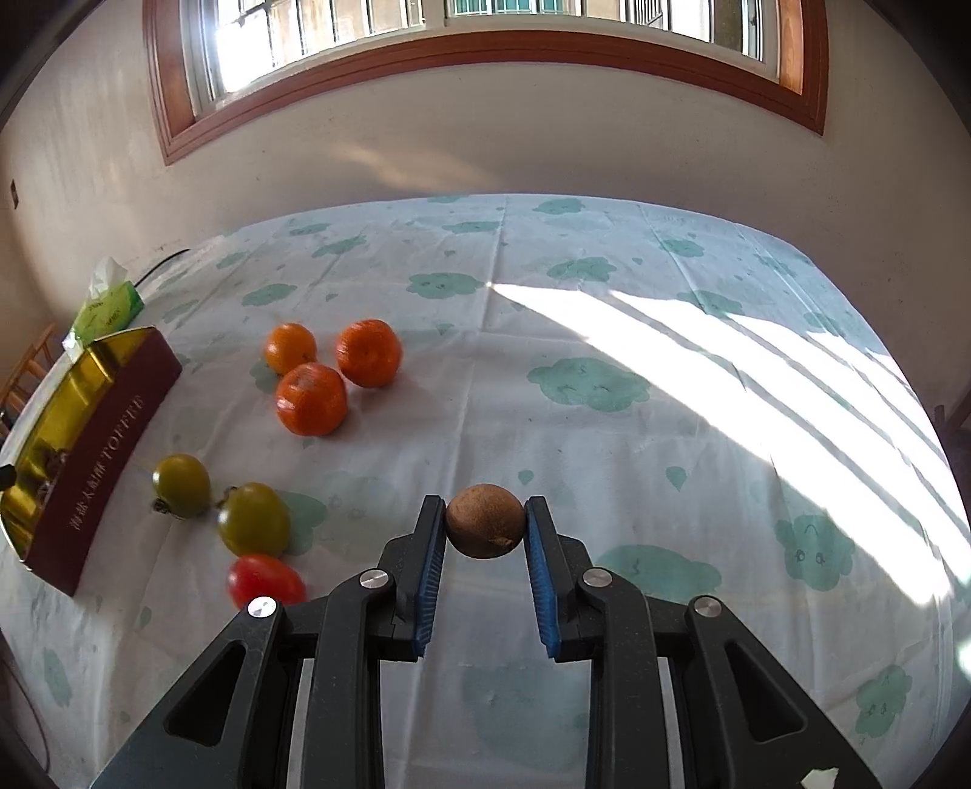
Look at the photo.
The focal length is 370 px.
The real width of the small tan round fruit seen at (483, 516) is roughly 2.3 cm.
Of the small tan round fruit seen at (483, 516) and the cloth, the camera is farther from the cloth.
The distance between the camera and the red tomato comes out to 11.6 cm.
